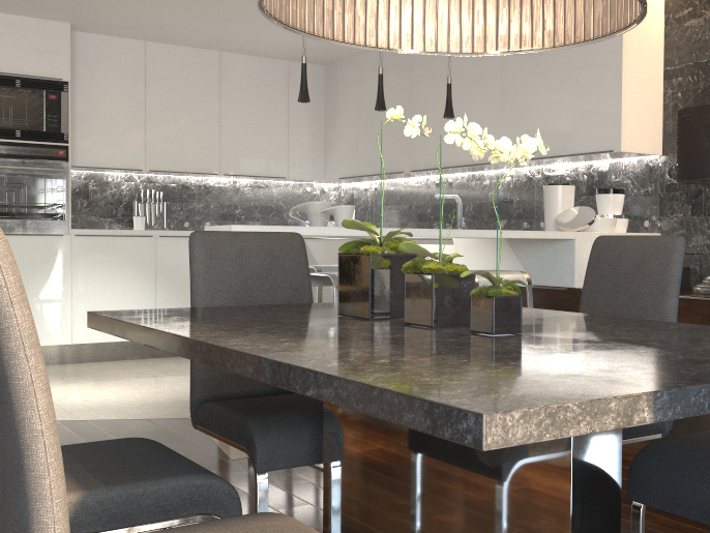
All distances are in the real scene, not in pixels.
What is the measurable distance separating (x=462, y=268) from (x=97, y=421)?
11.2ft

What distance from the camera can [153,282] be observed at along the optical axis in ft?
24.0

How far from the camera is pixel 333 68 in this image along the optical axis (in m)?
8.13

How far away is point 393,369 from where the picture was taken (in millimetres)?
1280

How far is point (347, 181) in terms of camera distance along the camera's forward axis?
327 inches

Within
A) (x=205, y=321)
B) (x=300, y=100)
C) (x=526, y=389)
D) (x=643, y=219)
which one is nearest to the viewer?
(x=526, y=389)

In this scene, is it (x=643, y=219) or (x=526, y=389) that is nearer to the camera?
(x=526, y=389)

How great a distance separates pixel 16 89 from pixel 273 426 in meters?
5.24

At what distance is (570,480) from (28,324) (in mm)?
903

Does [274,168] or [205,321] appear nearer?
[205,321]

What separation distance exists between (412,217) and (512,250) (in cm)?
228

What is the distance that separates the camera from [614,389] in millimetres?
1090

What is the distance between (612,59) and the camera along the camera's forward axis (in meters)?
5.16

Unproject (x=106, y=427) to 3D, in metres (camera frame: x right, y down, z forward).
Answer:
(-1.22, 0.80, 4.71)

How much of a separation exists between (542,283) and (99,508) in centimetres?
382

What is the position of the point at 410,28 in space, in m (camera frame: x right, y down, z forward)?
(0.13, -0.54, 2.06)

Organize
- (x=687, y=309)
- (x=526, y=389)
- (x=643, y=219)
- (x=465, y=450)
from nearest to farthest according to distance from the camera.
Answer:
(x=526, y=389) < (x=465, y=450) < (x=687, y=309) < (x=643, y=219)

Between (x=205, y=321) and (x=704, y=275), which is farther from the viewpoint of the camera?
(x=704, y=275)

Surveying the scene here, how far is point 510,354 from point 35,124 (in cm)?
611

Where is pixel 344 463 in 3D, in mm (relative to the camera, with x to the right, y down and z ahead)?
(-24, 465, 2176)

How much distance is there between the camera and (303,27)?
209 cm

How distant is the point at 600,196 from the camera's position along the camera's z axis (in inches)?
213

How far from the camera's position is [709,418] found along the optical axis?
13.8 ft
